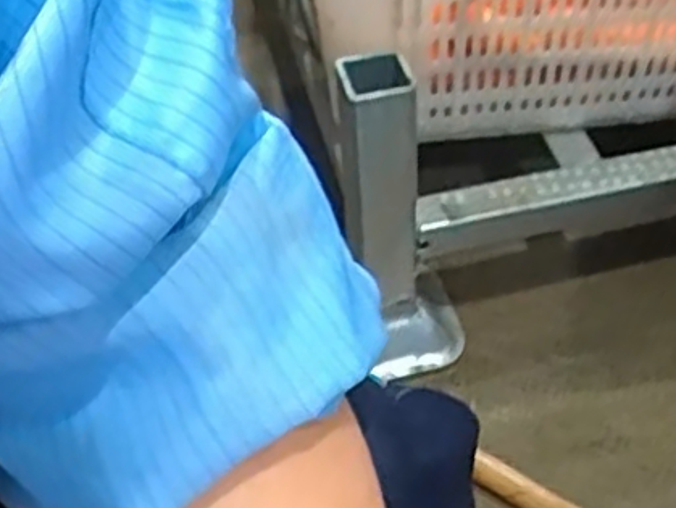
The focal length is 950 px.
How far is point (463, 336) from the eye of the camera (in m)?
0.885

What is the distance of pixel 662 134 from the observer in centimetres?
85.5

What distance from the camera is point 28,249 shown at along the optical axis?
0.196 meters

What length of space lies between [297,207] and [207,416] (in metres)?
0.058

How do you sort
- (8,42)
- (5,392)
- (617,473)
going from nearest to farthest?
(8,42) < (5,392) < (617,473)

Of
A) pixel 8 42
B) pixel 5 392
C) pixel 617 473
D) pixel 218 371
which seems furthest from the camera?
pixel 617 473

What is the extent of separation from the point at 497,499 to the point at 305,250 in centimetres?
58.2

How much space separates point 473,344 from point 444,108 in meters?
0.227

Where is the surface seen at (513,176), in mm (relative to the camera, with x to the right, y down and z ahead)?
(155, -68, 824)

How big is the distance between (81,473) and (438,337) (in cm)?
64.4

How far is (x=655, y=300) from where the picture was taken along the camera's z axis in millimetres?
876

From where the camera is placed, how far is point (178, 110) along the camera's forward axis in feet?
0.703

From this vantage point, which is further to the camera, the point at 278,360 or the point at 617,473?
the point at 617,473

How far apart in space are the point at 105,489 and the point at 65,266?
6.8cm

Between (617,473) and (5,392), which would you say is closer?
(5,392)

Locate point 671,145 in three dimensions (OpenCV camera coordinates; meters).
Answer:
(0.304, -0.098, 0.843)

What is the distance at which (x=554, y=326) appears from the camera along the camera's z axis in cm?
87.2

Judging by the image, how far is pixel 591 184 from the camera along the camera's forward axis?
0.801m

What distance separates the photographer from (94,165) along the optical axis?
208 mm

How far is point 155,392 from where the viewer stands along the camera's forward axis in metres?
0.232

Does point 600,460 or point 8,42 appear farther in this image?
point 600,460

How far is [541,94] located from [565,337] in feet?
0.733

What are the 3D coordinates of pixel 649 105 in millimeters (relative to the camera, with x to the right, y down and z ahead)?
(280, -133, 831)
